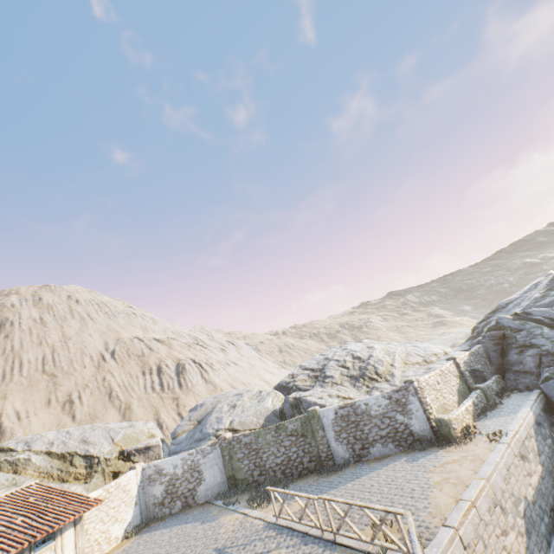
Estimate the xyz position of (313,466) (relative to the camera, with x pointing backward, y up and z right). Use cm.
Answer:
(-1599, -1092, 212)

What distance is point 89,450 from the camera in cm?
1908

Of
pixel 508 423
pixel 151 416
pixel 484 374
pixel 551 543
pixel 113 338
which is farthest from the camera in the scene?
pixel 113 338

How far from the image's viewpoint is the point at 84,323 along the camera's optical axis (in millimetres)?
63031

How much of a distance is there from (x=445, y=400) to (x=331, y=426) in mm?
6994

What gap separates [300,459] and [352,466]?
303cm

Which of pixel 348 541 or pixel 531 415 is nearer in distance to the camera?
pixel 348 541

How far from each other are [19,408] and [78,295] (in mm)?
45306

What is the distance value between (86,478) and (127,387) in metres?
28.7

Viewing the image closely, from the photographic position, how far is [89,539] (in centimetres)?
1400

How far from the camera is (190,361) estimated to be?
167 ft

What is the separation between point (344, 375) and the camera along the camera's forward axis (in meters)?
24.2

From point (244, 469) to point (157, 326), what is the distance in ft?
223

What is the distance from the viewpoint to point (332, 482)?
1381 centimetres

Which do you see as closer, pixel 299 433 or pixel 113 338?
pixel 299 433

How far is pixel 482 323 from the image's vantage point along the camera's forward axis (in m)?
29.8

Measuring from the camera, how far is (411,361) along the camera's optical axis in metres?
26.1

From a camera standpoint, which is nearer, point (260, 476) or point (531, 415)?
point (531, 415)

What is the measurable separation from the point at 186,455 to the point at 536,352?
75.9 feet

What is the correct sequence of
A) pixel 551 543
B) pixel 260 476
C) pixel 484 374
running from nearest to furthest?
pixel 551 543, pixel 260 476, pixel 484 374

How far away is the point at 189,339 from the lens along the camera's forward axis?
76.8 meters

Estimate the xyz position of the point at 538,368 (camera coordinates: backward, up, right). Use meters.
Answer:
(-17.08, -5.63, 16.14)

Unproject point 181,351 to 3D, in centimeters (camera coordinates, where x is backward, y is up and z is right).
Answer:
(-5766, -1541, -1991)
